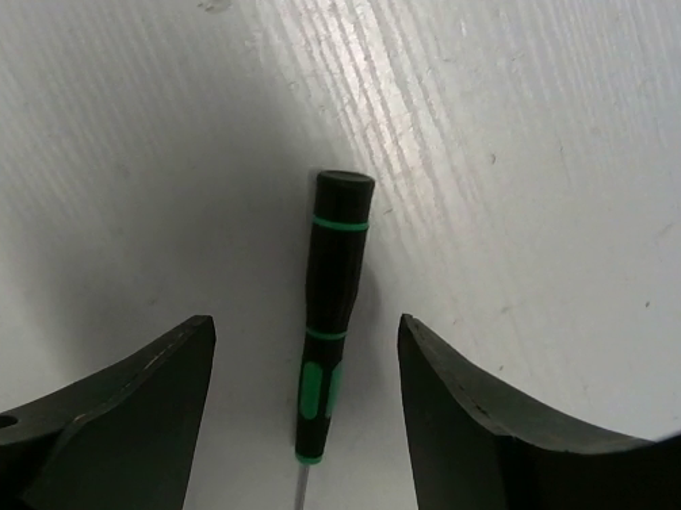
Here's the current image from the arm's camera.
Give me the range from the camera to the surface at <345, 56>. 15 cm
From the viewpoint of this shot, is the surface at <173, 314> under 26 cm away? yes
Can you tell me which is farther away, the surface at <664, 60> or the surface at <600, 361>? the surface at <600, 361>
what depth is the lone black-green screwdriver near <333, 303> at 16 cm
